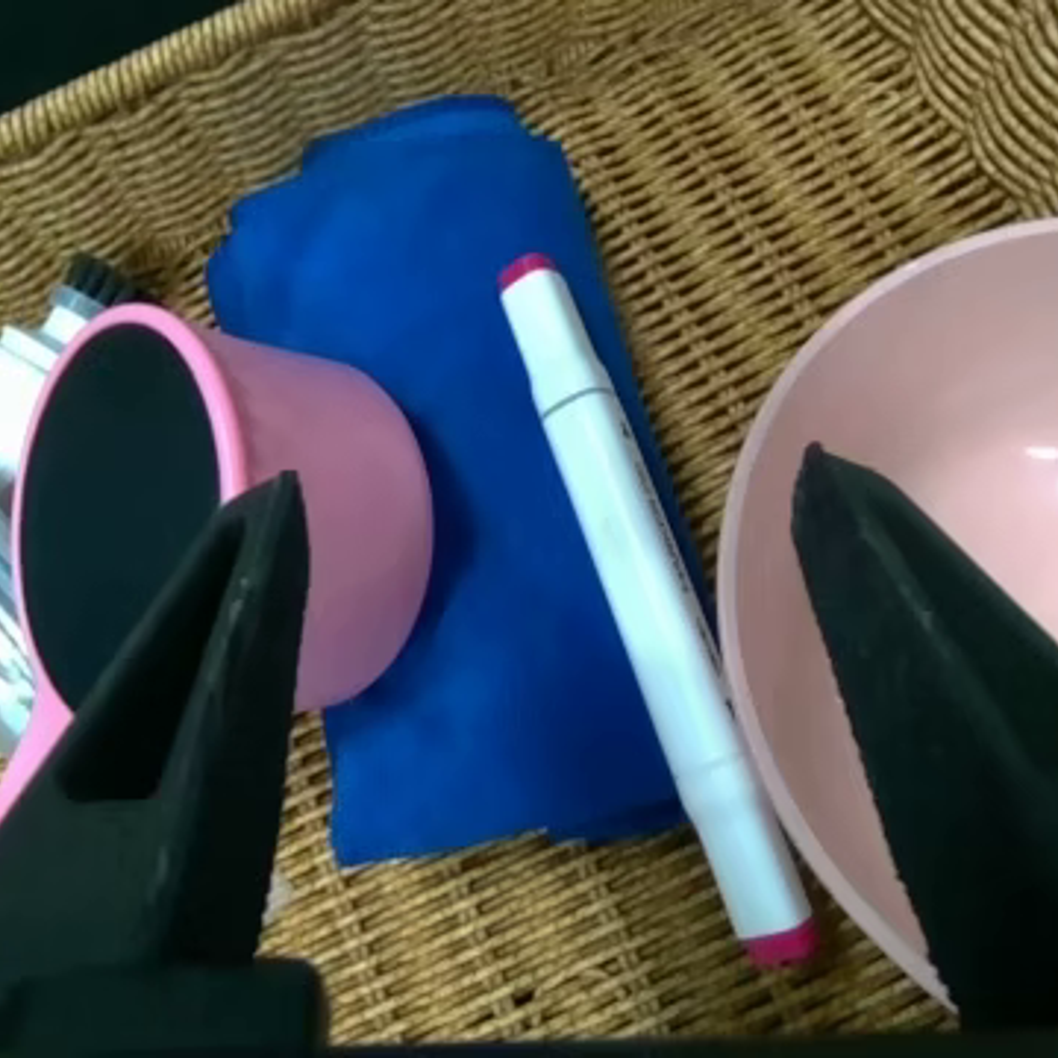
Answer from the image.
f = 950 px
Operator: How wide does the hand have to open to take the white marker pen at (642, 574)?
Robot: 16 mm
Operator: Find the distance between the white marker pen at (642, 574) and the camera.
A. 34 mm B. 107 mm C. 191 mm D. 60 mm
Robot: C. 191 mm
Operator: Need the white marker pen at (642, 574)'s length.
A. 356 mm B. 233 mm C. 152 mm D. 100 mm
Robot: C. 152 mm
